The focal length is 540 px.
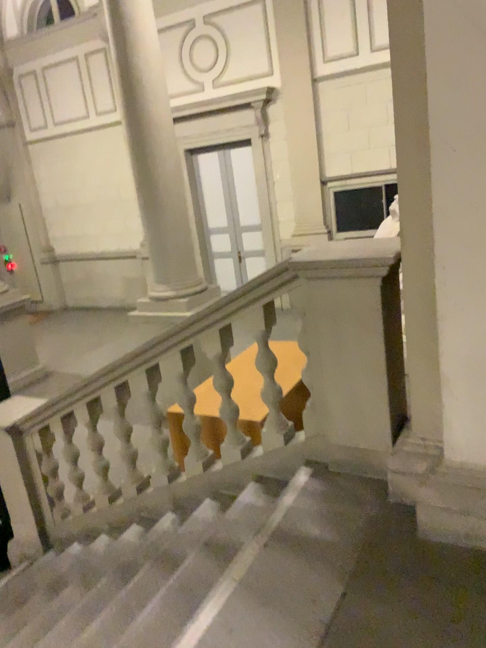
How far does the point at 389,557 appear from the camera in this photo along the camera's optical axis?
197 cm

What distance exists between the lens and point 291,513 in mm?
2289

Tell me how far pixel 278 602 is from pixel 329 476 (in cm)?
79

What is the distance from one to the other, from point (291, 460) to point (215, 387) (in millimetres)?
541

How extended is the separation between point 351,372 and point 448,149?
1023mm

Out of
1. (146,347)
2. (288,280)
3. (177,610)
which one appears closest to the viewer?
(177,610)

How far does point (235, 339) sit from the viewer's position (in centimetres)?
270

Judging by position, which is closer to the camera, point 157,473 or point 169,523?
point 169,523

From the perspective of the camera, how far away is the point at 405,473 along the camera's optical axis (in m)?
2.19

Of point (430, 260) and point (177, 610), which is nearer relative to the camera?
point (430, 260)

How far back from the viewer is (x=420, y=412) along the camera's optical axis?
82.0 inches

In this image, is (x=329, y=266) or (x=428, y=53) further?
(x=329, y=266)

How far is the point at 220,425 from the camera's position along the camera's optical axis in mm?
3730

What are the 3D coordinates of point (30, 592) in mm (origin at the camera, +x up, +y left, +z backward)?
(-1619, 1243, -3176)

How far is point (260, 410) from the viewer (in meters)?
3.87

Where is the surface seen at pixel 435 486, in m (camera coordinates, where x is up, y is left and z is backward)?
(-0.63, -0.72, -2.01)

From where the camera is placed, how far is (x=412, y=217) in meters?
1.94

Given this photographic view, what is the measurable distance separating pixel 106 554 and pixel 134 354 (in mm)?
1176

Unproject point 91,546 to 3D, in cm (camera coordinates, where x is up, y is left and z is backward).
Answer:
(-143, 94, -336)

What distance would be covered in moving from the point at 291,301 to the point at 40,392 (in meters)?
2.70

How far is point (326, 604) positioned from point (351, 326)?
1.05 m

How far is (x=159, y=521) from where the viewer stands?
3.19m

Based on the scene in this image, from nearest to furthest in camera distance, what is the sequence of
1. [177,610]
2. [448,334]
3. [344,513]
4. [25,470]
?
[448,334] → [177,610] → [344,513] → [25,470]
